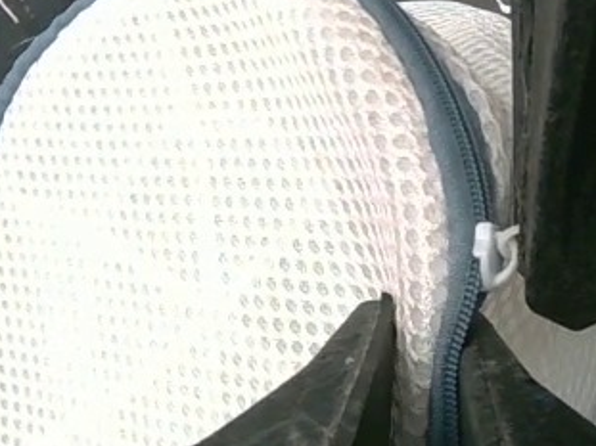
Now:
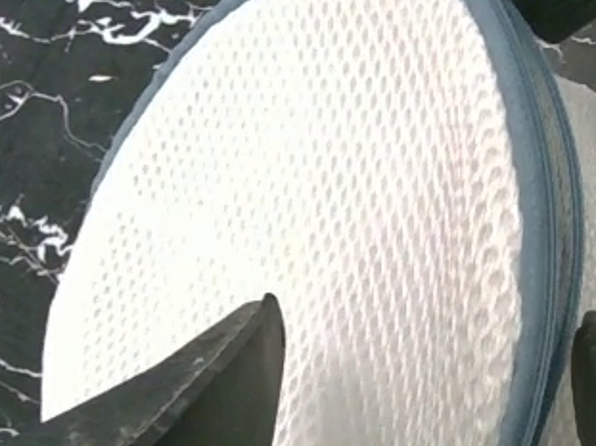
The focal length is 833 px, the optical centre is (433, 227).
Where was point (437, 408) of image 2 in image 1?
hidden
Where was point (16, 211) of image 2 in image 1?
hidden
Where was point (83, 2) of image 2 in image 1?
out of view
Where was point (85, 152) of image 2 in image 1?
hidden
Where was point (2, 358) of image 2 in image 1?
hidden
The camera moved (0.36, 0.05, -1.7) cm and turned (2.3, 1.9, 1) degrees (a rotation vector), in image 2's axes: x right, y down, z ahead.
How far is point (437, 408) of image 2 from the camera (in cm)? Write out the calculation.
Match in image 1: hidden, so can't triangulate
Estimated depth ≈ 13.5 cm
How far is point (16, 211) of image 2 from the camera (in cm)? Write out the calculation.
Match in image 1: hidden, so can't triangulate
Estimated depth ≈ 34.7 cm
